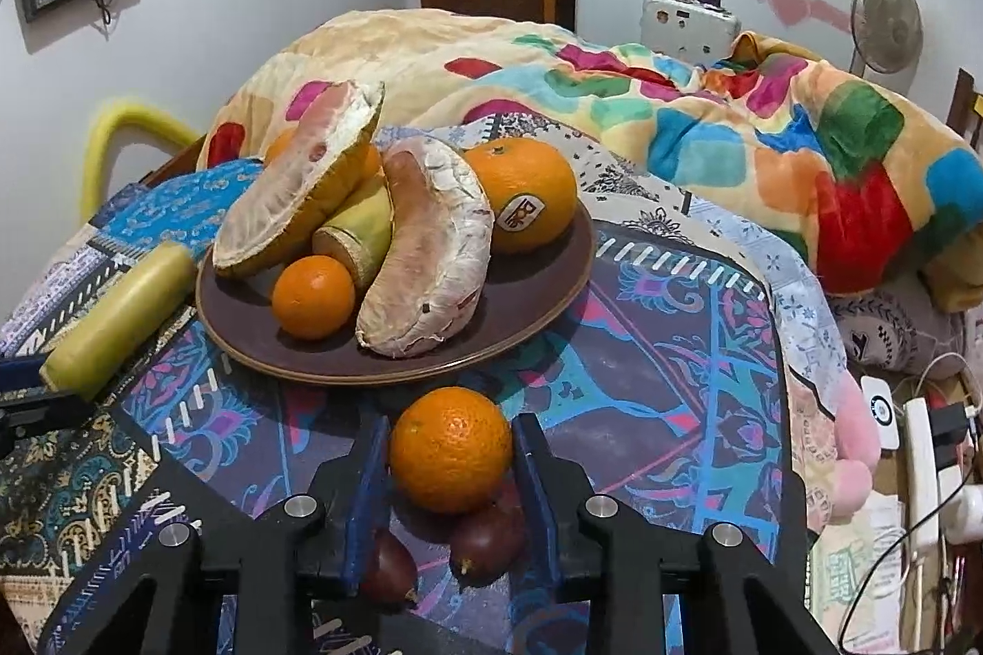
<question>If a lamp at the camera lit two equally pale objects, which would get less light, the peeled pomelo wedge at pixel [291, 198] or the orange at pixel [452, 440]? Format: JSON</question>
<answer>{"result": "the peeled pomelo wedge"}</answer>
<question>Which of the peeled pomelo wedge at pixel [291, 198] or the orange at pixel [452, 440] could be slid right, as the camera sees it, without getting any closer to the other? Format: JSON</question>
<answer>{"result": "the orange"}</answer>
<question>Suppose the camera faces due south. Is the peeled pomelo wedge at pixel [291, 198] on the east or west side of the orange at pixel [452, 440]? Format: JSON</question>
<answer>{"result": "east"}</answer>
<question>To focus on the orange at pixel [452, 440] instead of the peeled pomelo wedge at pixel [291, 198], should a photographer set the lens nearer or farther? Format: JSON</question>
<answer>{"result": "nearer"}</answer>
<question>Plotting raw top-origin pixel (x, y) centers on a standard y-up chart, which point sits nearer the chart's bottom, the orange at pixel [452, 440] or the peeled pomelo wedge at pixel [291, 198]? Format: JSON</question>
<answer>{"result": "the peeled pomelo wedge"}</answer>
